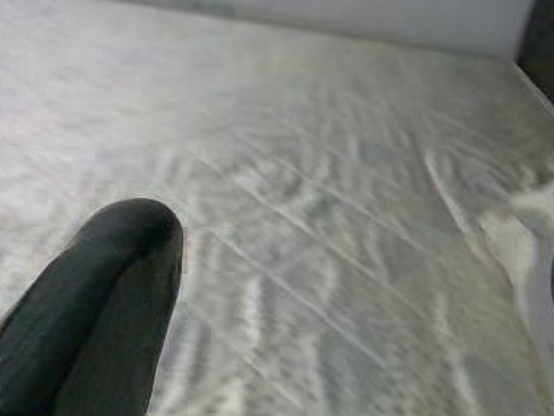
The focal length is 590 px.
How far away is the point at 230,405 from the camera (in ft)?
1.648

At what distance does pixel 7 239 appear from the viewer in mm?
644

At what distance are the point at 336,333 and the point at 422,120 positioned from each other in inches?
21.87

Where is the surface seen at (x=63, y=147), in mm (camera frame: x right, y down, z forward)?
(-278, -80, 804)

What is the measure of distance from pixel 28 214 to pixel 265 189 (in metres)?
0.278

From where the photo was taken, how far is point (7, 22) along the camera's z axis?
1126mm

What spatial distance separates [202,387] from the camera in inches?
20.22

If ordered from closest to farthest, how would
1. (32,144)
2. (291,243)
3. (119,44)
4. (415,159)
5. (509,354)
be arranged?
1. (509,354)
2. (291,243)
3. (32,144)
4. (415,159)
5. (119,44)

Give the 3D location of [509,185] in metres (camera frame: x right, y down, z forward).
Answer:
(0.356, -0.035, 0.874)

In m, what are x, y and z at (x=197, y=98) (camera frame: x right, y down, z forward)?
(-0.127, -0.179, 0.974)

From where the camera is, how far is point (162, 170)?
786mm

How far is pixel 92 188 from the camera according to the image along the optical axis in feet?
2.408

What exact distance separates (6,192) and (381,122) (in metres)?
0.575

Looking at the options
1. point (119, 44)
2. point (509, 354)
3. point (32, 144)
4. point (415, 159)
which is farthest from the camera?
point (119, 44)

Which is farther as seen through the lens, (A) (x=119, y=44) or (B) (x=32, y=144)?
(A) (x=119, y=44)

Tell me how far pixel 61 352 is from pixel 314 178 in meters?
0.758

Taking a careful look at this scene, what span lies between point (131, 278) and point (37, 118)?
84.7 centimetres

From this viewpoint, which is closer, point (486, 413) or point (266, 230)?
point (486, 413)

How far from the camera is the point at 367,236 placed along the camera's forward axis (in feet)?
2.378

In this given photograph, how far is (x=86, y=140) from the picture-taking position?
2.708ft

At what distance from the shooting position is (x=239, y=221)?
0.714m

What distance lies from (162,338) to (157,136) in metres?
0.782
